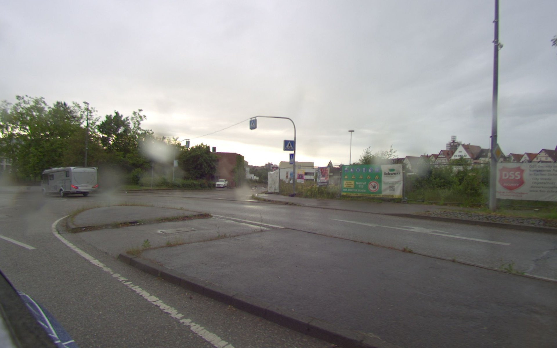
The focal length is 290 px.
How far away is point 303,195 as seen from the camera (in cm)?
1874

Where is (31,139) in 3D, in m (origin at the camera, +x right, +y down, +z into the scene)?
(-35.41, -4.74, 42.29)

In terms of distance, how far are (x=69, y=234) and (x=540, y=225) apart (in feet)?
41.0

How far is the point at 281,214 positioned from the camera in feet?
36.7

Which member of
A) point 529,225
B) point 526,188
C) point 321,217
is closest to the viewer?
point 529,225

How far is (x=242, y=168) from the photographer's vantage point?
7368 centimetres

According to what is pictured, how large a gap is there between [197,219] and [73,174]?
20922 millimetres

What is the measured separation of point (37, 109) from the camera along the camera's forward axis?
4041 centimetres

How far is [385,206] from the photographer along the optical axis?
13.1 m

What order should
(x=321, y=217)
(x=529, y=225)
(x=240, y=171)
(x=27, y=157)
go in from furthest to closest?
(x=240, y=171) → (x=27, y=157) → (x=321, y=217) → (x=529, y=225)

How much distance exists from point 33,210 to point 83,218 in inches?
335

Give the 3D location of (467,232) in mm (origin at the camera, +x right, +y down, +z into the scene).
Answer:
(4987, 1483, 7469)

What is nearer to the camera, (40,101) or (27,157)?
(27,157)

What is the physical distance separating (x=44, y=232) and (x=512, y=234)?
12.6 metres

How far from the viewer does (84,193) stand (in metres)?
25.4

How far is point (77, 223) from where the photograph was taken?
9087 millimetres

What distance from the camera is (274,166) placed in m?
35.8

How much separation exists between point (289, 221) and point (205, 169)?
34.1 metres

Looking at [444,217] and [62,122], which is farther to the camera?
[62,122]

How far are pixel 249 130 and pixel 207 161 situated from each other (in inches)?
752

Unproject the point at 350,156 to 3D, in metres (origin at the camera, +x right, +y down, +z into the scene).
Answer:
(18.97, -4.05, 72.22)

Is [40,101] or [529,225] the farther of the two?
[40,101]

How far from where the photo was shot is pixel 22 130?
43.2m
